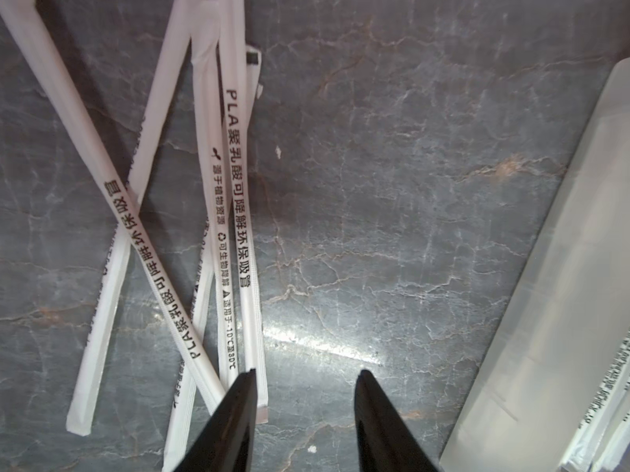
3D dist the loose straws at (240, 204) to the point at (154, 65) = 7 cm
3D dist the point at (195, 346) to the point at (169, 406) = 5 cm
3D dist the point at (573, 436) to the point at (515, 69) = 19 cm
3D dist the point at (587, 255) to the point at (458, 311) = 7 cm
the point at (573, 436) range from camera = 14 cm
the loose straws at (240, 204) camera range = 13 cm
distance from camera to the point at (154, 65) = 12 cm
